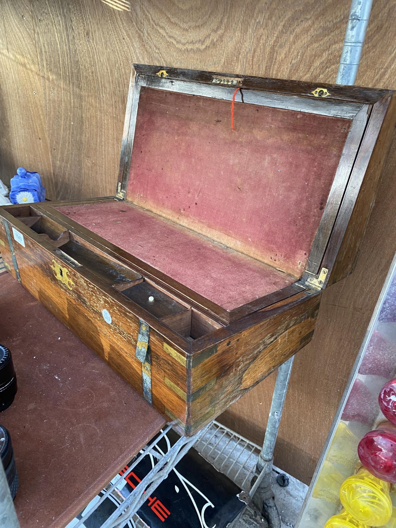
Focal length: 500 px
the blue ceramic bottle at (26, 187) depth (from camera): 103.2 centimetres.
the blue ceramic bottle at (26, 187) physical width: 8.0 centimetres.
